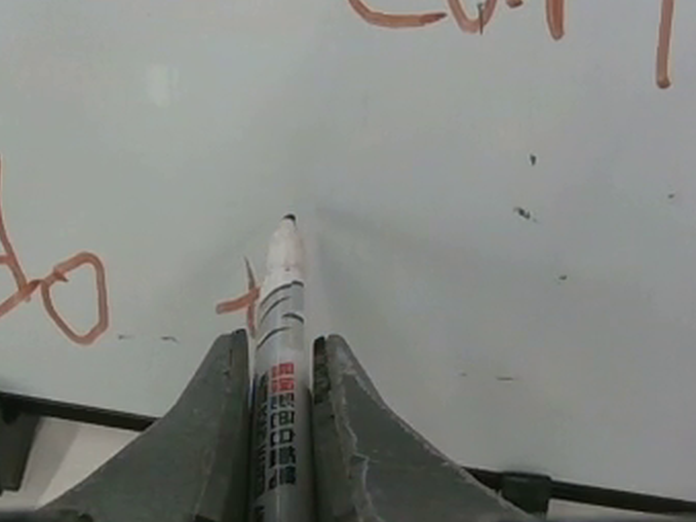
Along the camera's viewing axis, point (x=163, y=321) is ten inches out.
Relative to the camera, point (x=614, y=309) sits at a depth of nine inches.
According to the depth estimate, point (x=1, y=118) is nine inches from the camera.
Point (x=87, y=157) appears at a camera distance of nine inches.
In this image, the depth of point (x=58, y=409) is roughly ten inches.
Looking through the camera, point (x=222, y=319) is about ten inches away.
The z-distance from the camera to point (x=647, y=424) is ten inches.
